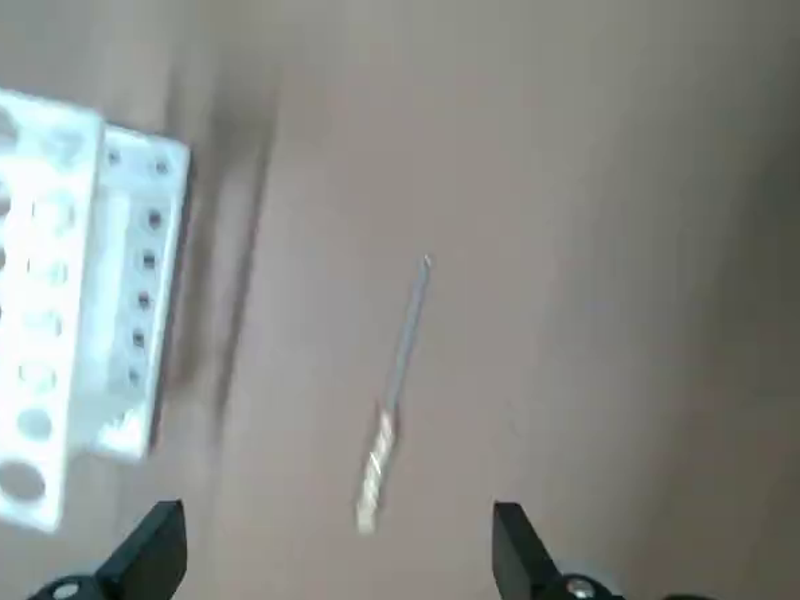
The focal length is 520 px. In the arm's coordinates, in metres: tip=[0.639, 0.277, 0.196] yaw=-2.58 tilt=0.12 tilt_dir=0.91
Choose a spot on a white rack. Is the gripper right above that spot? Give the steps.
White rack: at (47, 289)
Spot straight below the gripper: (392, 361)
Offset right in the picture ≈ -0.168 m
Offset up in the picture ≈ 0.056 m
Picture right, in the arm's axes = (cos(yaw), sin(yaw)) = (cos(-2.58), sin(-2.58)) = (-0.846, -0.533)
Picture up, in the arm's axes = (-sin(yaw), cos(yaw)) = (0.533, -0.846)
Move = offset right × picture right + offset up × picture up = -0.168 × (-0.846, -0.533) + 0.056 × (0.533, -0.846) = (0.172, 0.042) m
New position = tip + move = (0.639, 0.277) + (0.172, 0.042) = (0.811, 0.319) m
Length of the move = √(0.172² + 0.042²) = 0.177 m
Lined up (within 0.02 m)? 0.177 ≥ 0.02, so no
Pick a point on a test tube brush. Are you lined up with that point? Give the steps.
Test tube brush: at (393, 396)
Spot straight below the gripper: (392, 361)
Offset right in the picture ≈ 0.000 m
Offset up in the picture ≈ -0.023 m
Picture right, in the arm's axes = (cos(yaw), sin(yaw)) = (cos(-2.58), sin(-2.58)) = (-0.846, -0.533)
Picture up, in the arm's axes = (-sin(yaw), cos(yaw)) = (0.533, -0.846)
Move = offset right × picture right + offset up × picture up = 0.000 × (-0.846, -0.533) + (-0.023) × (0.533, -0.846) = (-0.012, 0.019) m
New position = tip + move = (0.639, 0.277) + (-0.012, 0.019) = (0.627, 0.296) m
Length of the move = √((-0.012)² + 0.019²) = 0.022 m
Lined up (within 0.02 m)? 0.022 ≥ 0.02, so no
